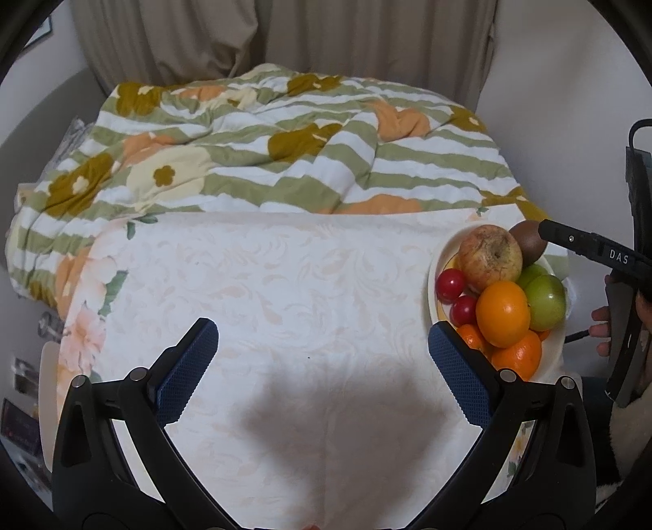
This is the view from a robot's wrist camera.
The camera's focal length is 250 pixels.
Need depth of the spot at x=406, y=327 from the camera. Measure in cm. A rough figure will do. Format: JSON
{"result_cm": 23}
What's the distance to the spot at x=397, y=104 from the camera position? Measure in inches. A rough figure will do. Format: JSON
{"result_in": 32}
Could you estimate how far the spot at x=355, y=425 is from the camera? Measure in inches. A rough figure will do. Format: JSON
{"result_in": 7}
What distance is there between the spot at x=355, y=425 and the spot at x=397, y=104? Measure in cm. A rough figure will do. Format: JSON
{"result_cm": 98}
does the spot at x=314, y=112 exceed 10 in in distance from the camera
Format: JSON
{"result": true}
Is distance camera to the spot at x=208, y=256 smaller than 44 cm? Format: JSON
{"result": true}
